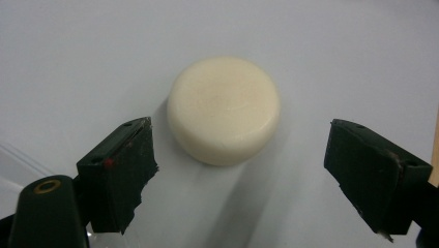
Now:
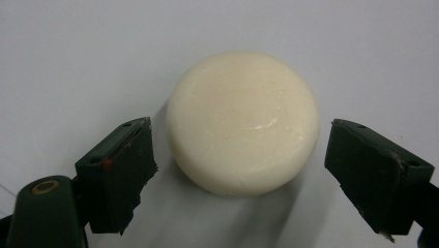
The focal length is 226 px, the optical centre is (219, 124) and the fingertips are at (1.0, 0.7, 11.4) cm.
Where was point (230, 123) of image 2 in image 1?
[215, 105]
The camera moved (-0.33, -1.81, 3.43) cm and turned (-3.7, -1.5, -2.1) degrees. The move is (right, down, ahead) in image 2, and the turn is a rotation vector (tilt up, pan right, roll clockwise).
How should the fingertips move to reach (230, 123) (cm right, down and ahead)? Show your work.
Match in image 1: (215, 105)
Lens distortion: small
Without the rotation = (215, 105) rotated by (3.7, 1.5, 2.1) degrees = (222, 90)
Disparity in y = 90 − 123 = -33 px
Pixels from centre = 90 − 124 = -34 px
Depth = (focal length × move down − pixels from centre × move ahead) ÷ disparity = (226 × (-1.81) − (-34) × 3.43) ÷ (-33) = (-409.06 − (-116.62)) ÷ (-33) = -292.44 ÷ (-33) = 8.9 cm
Right of the camera = (x − centre x) × depth ÷ focal length = (230 − 219) × 8.9 ÷ 226 = 0.4 cm
Down from the camera = (y − centre y) × depth ÷ focal length = (123 − 124) × 8.9 ÷ 226 = 0.0 cm
Offset = (right, down, depth) − fingertips = (0.4, 0.0, 8.9) − (1.0, 0.7, 11.4) = (-0.6, -0.7, -2.5) cm
Would the fingertips close on that exact spot? maybe
